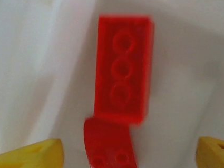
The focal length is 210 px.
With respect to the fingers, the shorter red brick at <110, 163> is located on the left.
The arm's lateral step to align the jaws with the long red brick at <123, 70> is 3mm to the left.
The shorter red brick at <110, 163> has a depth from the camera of 138mm.
